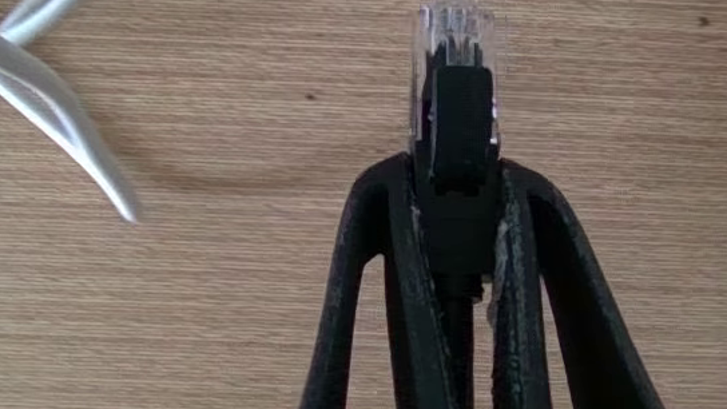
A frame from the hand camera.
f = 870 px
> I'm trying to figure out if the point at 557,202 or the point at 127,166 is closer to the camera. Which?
Should be the point at 557,202.
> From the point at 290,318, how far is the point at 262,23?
About 5.6 cm.
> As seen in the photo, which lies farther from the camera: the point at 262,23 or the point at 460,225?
Farther: the point at 262,23
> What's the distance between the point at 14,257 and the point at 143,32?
Around 4.8 cm, point to point.
